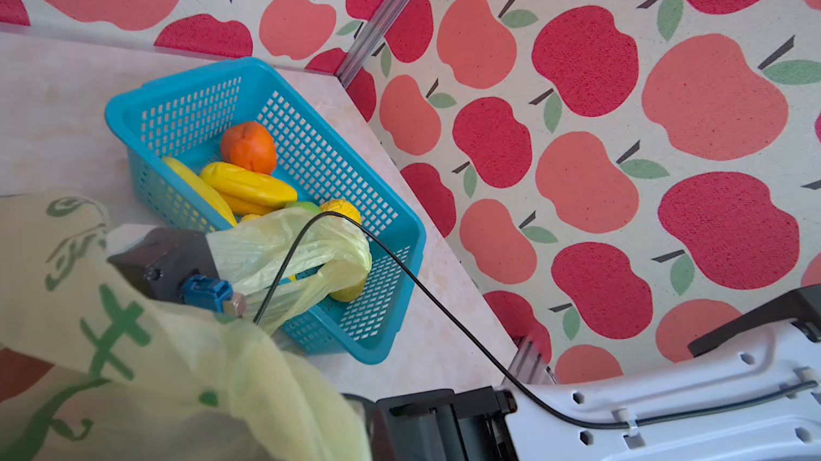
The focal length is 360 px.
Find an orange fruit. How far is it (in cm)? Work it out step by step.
Location: (248, 142)
Opposite edges: (222, 137), (276, 152)
Size in the image = √((276 − 222)² + (152 − 137)²) = 56 px
Real size ≈ 7.2 cm
Depth = focal length × real size ÷ size in the image = 360 × 7.2 ÷ 56 = 46.3 cm
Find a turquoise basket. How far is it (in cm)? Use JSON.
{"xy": [172, 118], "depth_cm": 40.9}
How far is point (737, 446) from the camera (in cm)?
18.5
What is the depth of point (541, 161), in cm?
71.1
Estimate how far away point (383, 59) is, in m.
0.88
